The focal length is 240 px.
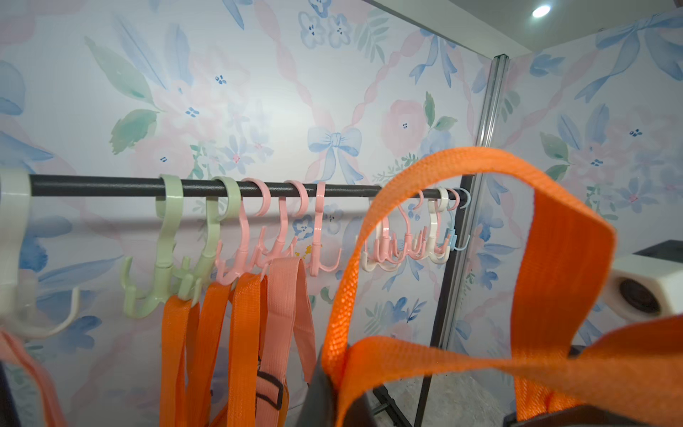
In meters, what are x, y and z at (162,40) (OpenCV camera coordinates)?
(-0.272, -0.259, 0.373)

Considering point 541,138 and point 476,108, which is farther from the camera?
point 476,108

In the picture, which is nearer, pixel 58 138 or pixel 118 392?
pixel 58 138

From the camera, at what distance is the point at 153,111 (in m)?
0.386

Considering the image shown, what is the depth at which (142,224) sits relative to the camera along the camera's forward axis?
1.340ft

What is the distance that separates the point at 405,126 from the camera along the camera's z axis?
2.093ft

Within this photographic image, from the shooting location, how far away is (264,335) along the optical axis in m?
0.296

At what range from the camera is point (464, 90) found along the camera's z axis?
2.309ft

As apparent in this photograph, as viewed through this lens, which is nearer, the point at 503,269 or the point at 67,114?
the point at 67,114

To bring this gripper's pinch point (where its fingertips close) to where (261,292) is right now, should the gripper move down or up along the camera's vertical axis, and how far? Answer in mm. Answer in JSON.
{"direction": "down", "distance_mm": 36}

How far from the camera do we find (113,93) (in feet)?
1.176

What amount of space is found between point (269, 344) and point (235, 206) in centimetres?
16.6

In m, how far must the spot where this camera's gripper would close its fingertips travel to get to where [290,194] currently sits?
0.201

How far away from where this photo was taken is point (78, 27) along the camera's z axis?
32.7 cm

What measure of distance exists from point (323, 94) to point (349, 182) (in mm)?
196

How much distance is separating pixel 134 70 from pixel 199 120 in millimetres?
101

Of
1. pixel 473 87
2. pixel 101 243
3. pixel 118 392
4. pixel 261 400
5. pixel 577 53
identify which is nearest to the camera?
pixel 261 400

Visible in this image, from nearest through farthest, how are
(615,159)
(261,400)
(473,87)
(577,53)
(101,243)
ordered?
(261,400), (101,243), (615,159), (577,53), (473,87)

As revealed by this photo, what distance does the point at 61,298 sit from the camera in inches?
14.80

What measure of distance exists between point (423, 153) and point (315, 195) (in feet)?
1.656

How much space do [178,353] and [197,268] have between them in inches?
2.95

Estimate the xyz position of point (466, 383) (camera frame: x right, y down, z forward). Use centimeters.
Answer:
(41.1, 49.2, 75.5)

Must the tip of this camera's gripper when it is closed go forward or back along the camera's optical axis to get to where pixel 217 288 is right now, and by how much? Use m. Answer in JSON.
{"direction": "forward", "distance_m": 0.165}

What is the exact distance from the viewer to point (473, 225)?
82.4 centimetres

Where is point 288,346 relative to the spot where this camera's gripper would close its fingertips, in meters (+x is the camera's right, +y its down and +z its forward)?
(-0.057, 0.093, 0.188)

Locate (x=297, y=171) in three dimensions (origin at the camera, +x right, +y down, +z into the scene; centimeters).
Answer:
(-8.5, -9.5, 52.6)

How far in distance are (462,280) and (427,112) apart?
1.858 ft
